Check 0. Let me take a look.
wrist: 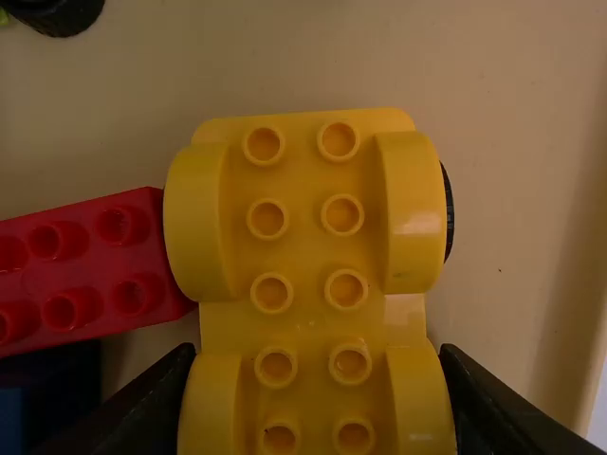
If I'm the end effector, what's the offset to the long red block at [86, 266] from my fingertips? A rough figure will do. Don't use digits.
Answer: left by fifty-two millimetres / up by twenty-eight millimetres / forward by two millimetres
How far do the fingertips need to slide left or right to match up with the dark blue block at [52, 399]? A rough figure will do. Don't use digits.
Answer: left by fifty-nine millimetres
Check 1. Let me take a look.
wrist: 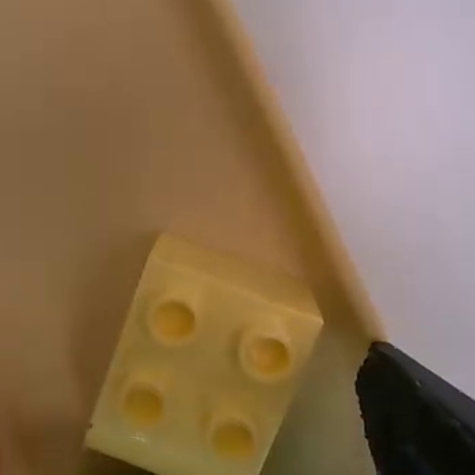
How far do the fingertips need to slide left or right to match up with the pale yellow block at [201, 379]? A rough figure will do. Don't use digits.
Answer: right by six millimetres
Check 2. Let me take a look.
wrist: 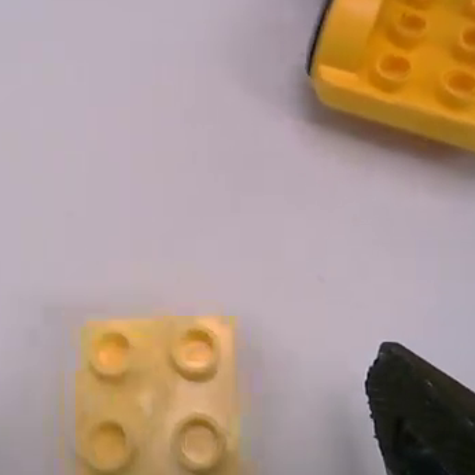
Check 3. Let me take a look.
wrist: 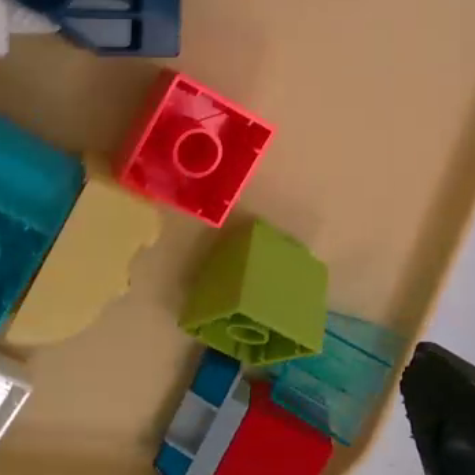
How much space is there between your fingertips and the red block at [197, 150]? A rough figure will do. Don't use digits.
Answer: seventy-two millimetres
